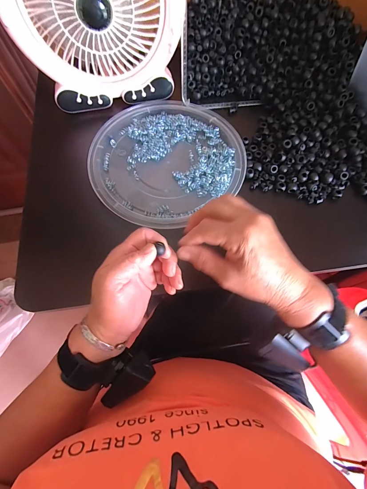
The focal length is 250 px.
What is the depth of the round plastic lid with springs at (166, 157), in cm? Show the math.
Endpoints: (87, 164), (246, 164)
Physical size ≈ 25.1 cm
Size in the image = 246 − 87 = 159 px
Distance = focal length × physical size ÷ size in the image = 250 × 25.1 ÷ 159 = 39.5 cm
